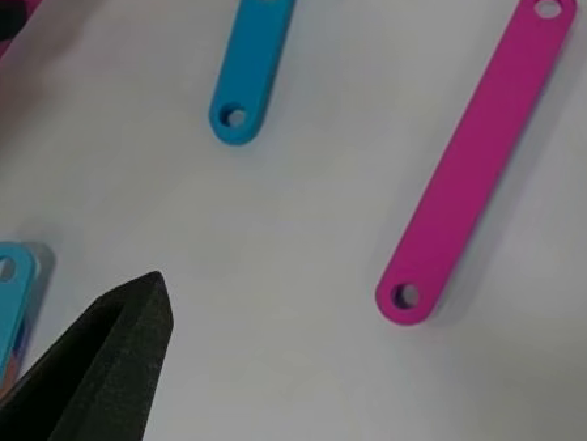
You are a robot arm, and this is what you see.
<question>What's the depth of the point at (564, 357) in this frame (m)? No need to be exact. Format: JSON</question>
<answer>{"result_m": 0.27}</answer>
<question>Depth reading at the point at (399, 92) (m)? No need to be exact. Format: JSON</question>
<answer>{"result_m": 0.31}</answer>
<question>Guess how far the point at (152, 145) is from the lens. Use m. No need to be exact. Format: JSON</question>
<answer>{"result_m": 0.33}</answer>
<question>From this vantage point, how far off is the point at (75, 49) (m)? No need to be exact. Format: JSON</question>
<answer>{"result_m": 0.35}</answer>
